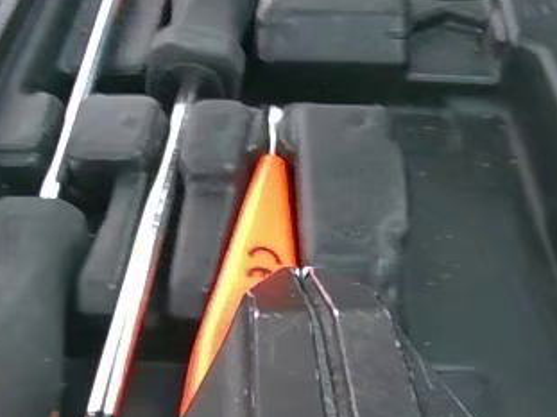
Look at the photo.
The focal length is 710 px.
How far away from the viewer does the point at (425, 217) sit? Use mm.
Roughly 144 mm from the viewpoint.
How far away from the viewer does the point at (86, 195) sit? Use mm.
Roughly 135 mm from the viewpoint.
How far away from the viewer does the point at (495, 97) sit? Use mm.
Roughly 163 mm from the viewpoint.
